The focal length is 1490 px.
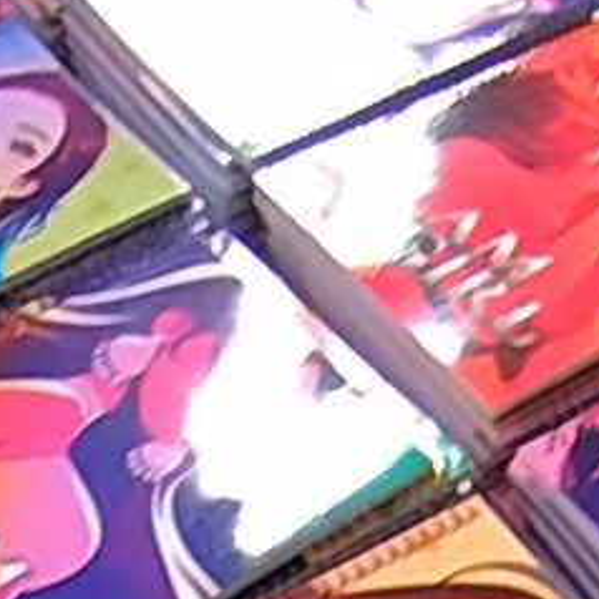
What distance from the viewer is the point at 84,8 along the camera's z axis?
689 mm

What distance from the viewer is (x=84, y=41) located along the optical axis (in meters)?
0.69

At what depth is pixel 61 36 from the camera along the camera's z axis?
0.70m

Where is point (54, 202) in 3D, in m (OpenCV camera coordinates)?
(-0.098, -0.038, 0.588)

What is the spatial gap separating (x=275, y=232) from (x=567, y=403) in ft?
0.48

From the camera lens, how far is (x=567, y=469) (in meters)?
0.50

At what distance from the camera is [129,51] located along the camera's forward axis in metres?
0.69

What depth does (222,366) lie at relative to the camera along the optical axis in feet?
1.78

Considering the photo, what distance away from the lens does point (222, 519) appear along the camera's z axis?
49.0 centimetres

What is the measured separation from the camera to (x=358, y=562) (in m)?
0.48

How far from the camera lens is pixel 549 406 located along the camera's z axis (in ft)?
1.74

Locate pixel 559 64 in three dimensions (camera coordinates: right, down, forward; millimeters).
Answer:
(111, -101, 649)

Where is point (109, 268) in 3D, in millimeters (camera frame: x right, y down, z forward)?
(-72, -12, 566)
